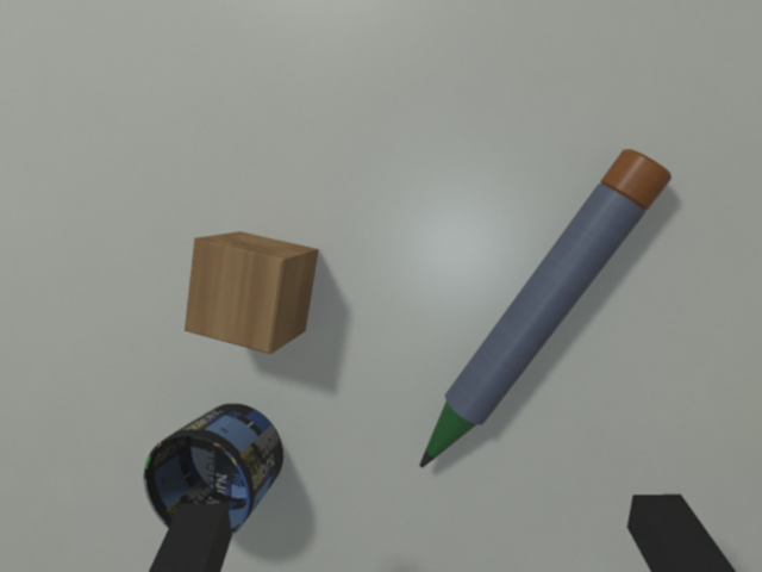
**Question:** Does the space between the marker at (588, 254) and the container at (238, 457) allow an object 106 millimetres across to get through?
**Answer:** no

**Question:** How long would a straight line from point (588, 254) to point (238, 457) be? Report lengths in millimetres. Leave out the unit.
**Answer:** 142

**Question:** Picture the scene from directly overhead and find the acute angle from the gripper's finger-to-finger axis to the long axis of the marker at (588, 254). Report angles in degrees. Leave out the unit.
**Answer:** 56

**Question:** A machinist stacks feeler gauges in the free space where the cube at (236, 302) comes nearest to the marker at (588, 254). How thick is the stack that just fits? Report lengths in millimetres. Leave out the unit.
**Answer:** 60

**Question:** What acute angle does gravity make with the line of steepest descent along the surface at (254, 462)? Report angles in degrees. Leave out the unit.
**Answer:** 2

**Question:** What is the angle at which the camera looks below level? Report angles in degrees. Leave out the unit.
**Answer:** 73

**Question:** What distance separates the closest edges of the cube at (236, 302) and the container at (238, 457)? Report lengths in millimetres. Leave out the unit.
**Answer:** 38

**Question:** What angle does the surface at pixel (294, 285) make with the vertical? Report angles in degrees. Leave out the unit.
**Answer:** 0

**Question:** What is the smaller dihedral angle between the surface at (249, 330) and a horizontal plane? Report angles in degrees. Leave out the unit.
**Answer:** 0

